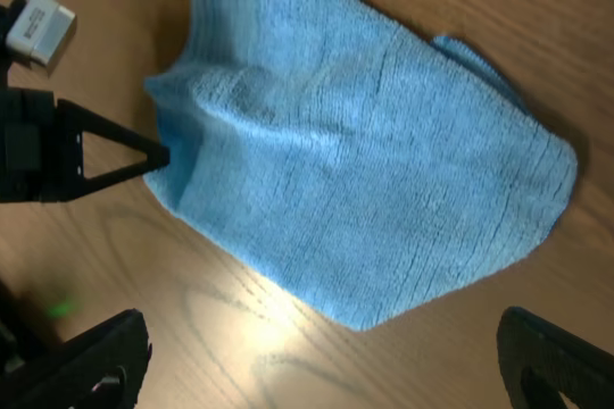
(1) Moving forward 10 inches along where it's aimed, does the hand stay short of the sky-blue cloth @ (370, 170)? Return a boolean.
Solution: False
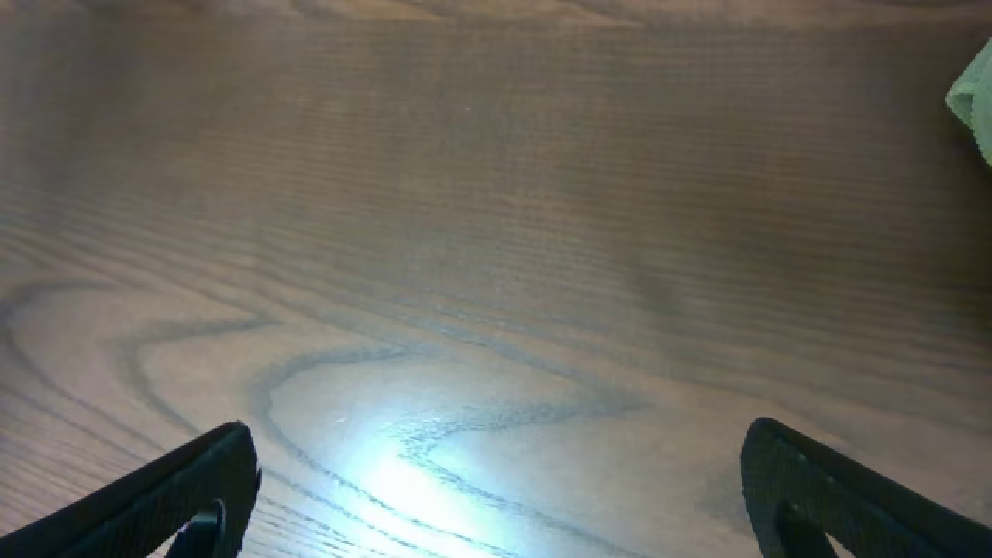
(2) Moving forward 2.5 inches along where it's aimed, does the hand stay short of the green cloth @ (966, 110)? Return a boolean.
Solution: True
